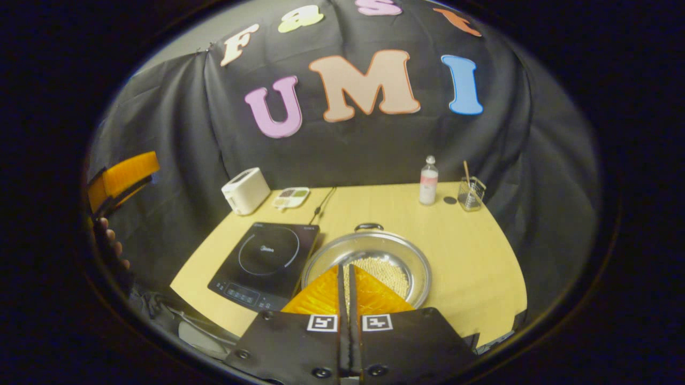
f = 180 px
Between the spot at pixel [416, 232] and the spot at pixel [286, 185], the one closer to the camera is the spot at pixel [416, 232].
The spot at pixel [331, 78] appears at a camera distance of 48.1 centimeters.
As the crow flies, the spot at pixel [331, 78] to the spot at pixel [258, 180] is 58.2 centimeters.
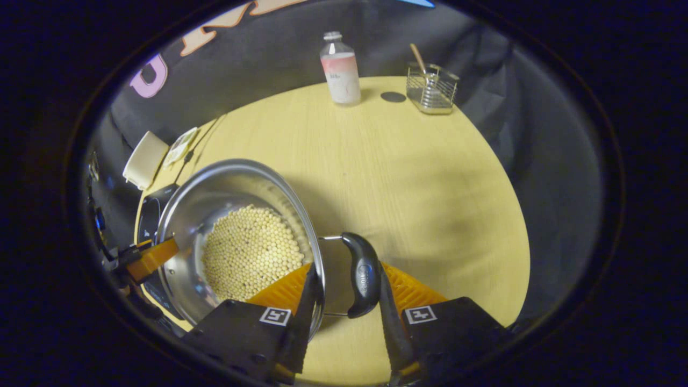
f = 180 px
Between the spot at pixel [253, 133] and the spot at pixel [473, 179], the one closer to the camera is the spot at pixel [473, 179].
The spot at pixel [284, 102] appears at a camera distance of 34.5 centimeters.
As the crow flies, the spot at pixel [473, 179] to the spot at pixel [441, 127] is 12.2 centimeters.
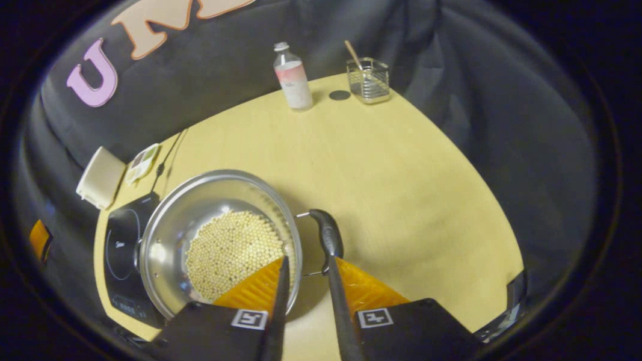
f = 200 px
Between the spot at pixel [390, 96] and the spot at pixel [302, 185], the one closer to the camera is the spot at pixel [302, 185].
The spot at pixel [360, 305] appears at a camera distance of 7.8 centimeters.
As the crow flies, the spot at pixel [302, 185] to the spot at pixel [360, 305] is 23.1 centimeters.
